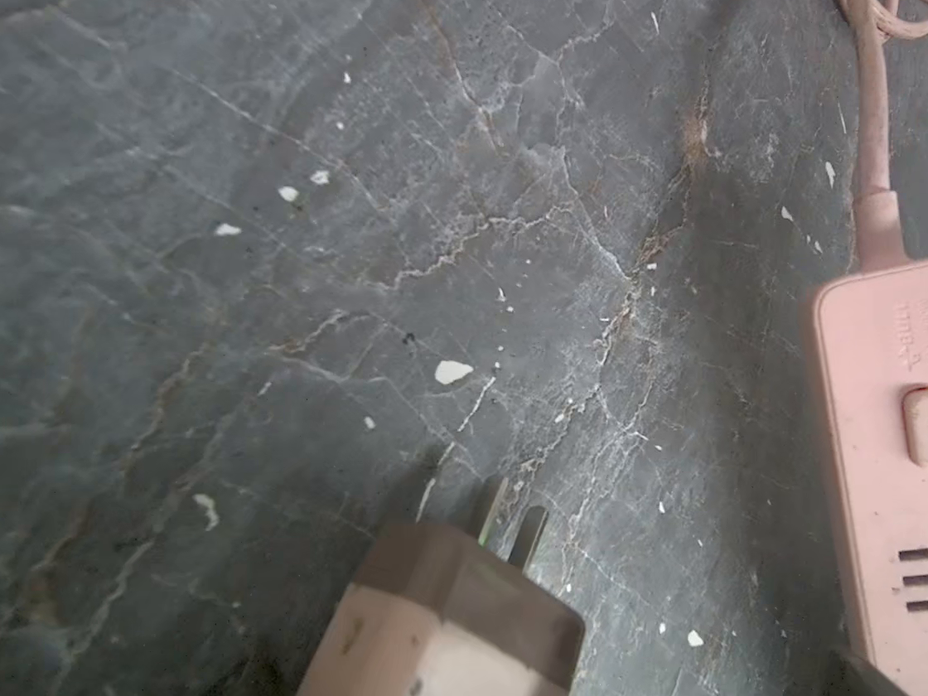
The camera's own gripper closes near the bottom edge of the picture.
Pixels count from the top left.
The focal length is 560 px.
The gripper must shift which way to line up with the pink power strip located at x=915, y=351, left or right? Return JSON.
Answer:
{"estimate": "right"}
would 1 inch of forward travel leave the gripper short of the pink power strip
Return JSON.
Answer:
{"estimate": true}
